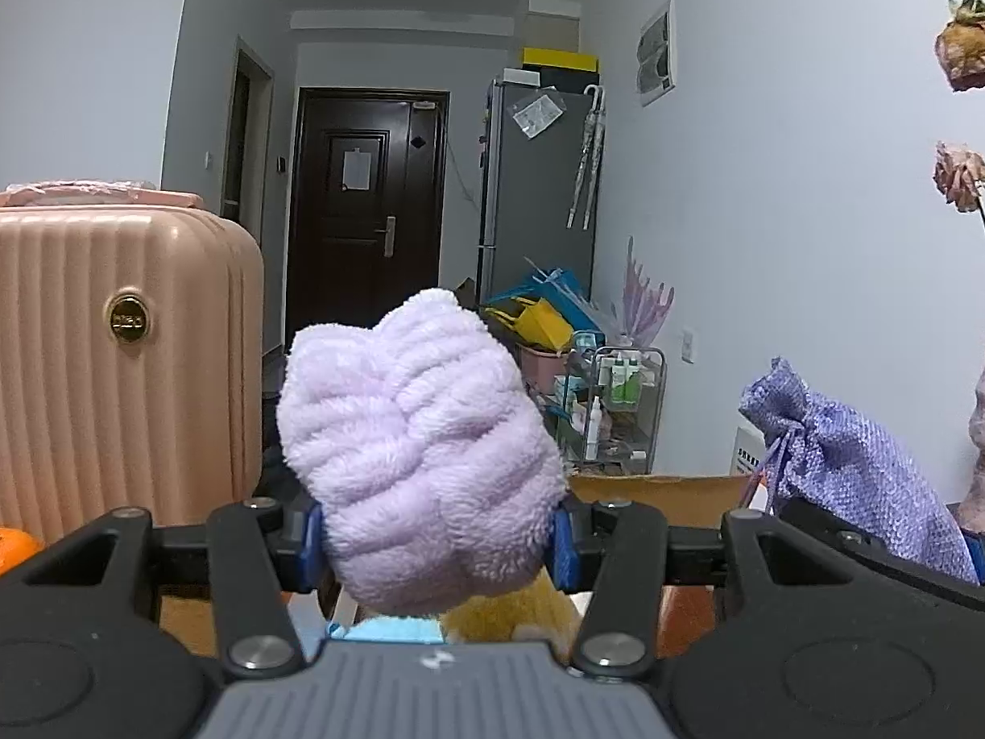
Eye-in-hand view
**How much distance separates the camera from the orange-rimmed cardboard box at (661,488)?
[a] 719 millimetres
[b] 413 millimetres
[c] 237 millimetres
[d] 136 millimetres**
b

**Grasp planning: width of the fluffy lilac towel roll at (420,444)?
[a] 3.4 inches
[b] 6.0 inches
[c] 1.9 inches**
c

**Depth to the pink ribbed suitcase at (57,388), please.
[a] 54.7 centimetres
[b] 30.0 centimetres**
b

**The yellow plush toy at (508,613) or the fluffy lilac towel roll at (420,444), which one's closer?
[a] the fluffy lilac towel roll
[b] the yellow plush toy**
a

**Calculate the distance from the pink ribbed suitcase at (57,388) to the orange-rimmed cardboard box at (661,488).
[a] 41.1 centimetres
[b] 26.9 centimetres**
a

